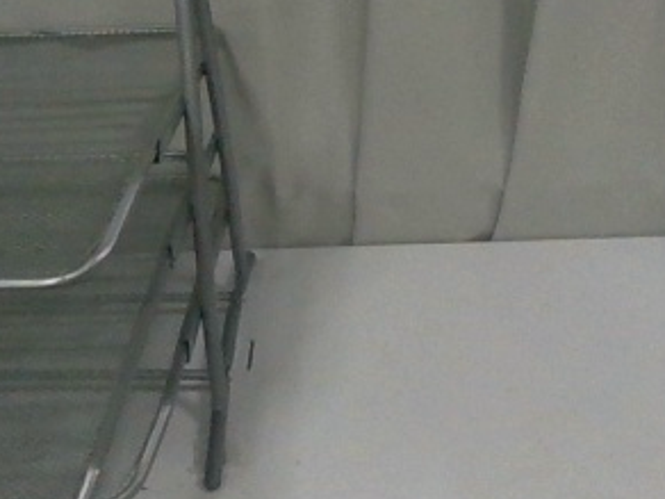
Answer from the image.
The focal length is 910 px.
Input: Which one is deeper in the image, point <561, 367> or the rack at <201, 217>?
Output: Point <561, 367> lies farther out.
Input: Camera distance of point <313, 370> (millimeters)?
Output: Looks like 584 mm.
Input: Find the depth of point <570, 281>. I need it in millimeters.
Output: 687 mm or so.
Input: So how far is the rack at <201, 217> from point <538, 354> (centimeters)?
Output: Close to 24.8 cm.
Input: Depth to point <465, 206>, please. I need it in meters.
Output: Close to 0.723 m.
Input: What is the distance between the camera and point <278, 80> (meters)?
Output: It's about 0.668 m away.
